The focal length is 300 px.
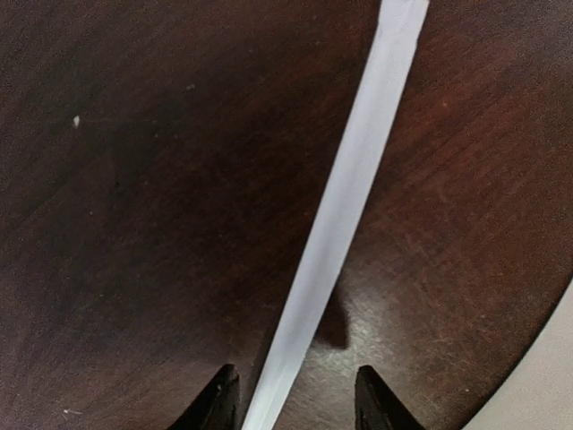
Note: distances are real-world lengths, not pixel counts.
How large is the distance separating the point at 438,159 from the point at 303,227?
0.05 metres

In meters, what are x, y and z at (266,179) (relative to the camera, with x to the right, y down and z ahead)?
(-0.008, -0.013, 0.085)

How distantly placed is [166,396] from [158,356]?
0.074 feet

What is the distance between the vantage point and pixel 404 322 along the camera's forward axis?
102 millimetres

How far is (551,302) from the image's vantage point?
0.362ft

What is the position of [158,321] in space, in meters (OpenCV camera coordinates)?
(-0.047, 0.034, 0.094)

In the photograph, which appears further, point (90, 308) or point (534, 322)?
point (534, 322)

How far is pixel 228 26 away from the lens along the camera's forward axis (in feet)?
0.24

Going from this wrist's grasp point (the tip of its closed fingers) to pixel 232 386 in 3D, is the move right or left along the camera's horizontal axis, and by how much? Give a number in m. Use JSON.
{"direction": "left", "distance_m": 0.021}

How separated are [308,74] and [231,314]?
0.256 feet

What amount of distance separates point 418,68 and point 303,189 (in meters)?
0.05

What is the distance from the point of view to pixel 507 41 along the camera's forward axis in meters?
0.08

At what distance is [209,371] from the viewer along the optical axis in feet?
0.33

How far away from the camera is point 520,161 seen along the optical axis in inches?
3.54

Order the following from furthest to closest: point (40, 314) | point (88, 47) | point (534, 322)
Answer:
point (534, 322) > point (40, 314) > point (88, 47)

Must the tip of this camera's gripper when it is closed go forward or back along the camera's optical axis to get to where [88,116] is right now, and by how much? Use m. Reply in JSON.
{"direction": "back", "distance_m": 0.018}

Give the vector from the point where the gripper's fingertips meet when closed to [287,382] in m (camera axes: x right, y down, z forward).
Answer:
(-0.004, 0.007, 0.011)

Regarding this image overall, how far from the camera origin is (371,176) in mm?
87

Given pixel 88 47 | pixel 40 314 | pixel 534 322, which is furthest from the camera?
pixel 534 322

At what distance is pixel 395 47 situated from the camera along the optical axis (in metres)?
0.08

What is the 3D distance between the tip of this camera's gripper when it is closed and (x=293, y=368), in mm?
10

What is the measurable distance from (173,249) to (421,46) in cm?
10.1

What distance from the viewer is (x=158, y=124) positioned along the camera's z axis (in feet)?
0.26

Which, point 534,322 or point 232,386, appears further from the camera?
point 534,322

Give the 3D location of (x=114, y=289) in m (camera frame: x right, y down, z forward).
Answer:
(-0.062, 0.023, 0.090)

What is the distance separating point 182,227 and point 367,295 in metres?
0.06

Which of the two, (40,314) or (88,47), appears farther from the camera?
(40,314)
